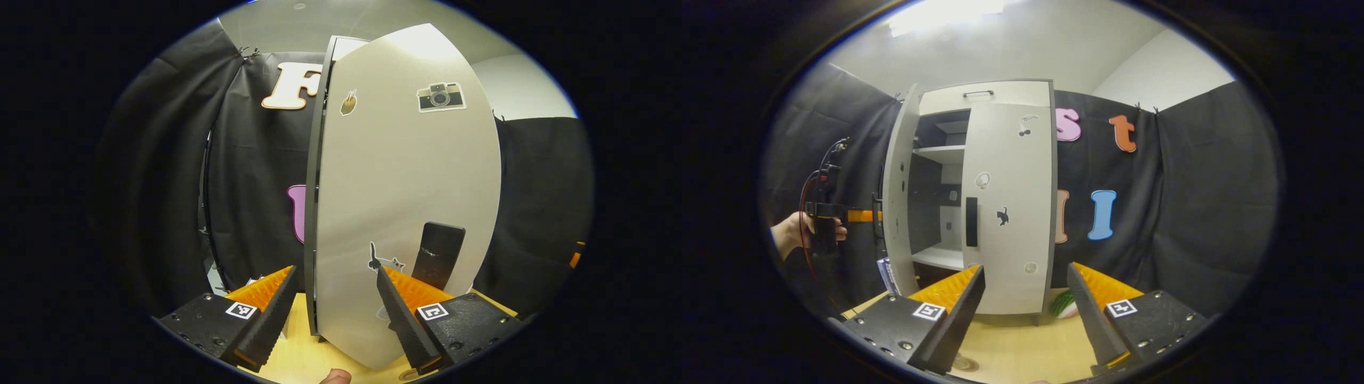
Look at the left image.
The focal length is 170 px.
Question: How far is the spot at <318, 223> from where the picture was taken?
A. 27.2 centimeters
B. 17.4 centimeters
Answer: A

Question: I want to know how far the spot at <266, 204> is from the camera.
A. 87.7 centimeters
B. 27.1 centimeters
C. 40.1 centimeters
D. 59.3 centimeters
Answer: D

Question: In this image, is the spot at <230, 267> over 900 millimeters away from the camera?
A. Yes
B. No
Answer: B

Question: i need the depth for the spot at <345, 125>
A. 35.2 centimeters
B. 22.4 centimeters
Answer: B

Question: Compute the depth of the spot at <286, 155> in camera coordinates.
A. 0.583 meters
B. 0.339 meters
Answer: A

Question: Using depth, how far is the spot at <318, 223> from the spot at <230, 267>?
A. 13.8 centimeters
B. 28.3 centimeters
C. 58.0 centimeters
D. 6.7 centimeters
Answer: C

